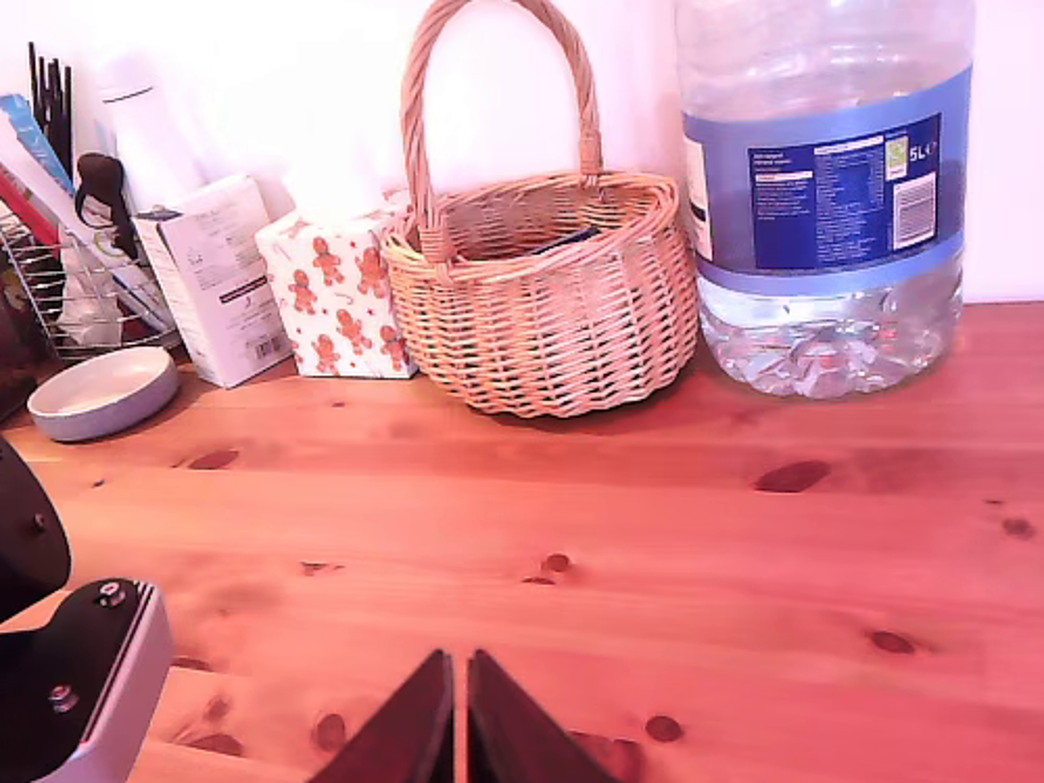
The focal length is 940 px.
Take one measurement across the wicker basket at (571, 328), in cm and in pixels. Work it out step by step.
Actual size: about 17.6 cm
Edge pixels: (399, 220), (643, 173)
Apparent size = sqrt((643 - 399)^2 + (220 - 173)^2) = 248 px
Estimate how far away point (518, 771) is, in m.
0.095
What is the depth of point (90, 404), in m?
0.830
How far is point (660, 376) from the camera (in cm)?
61.6
